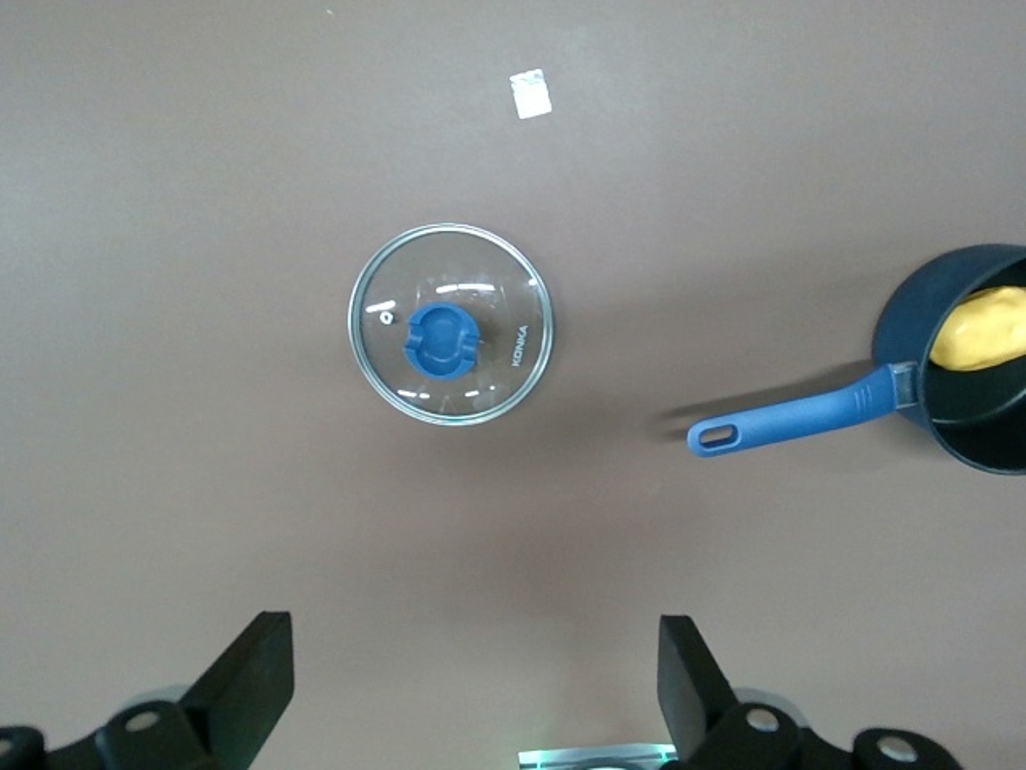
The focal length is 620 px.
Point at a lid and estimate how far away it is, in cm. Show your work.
Position in the image: (452, 323)
Opposite edges: (374, 258), (527, 389)
Span in pixels = √((527 - 374)² + (389 - 258)²) = 201 px
Real span ≈ 16.9 cm
Distance = focal length · real span / span in pixels = 620 · 16.9 / 201 = 52.1 cm
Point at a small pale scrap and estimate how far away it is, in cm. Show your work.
Position in the image: (531, 95)
Opposite edges: (525, 72), (536, 116)
Span in pixels = √((536 - 525)² + (116 - 72)²) = 45 px
Real span ≈ 3.3 cm
Distance = focal length · real span / span in pixels = 620 · 3.3 / 45 = 45.5 cm
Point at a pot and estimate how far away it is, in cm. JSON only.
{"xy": [965, 377], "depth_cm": 52.6}
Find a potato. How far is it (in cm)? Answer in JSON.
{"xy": [978, 329], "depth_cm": 48.2}
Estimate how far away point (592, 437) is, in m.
0.555
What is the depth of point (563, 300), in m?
0.520
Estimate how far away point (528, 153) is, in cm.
48.7
